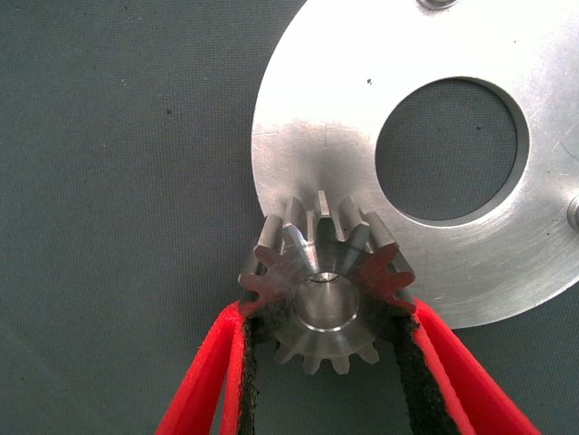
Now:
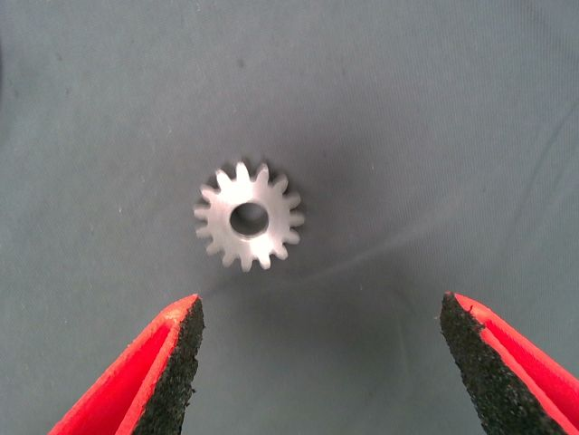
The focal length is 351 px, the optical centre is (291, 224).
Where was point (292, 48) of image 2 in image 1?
out of view
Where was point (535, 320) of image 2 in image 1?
out of view
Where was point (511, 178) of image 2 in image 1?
out of view
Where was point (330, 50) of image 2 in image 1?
out of view
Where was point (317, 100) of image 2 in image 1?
out of view
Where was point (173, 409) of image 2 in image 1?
on the gripper
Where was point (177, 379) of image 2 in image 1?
on the gripper
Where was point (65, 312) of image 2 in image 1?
out of view
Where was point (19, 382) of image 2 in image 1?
out of view
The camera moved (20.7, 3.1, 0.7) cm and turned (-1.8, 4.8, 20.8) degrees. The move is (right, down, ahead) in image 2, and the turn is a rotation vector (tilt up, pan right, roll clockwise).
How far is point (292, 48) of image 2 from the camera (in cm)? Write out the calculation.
Same point in image 1: out of view, so can't triangulate
Estimated depth ≈ 13.7 cm
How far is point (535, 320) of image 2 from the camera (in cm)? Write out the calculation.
Same point in image 1: out of view, so can't triangulate
Estimated depth ≈ 19.2 cm
